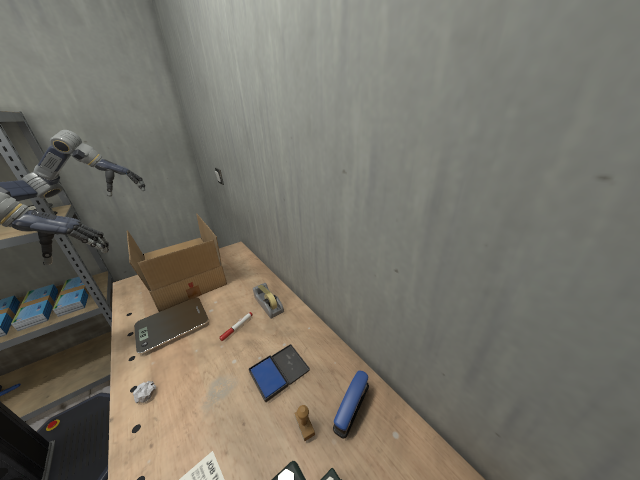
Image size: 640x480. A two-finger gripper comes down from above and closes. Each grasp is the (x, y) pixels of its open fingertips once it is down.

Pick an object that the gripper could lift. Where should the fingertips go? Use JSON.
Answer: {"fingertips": [[343, 393], [363, 407]]}

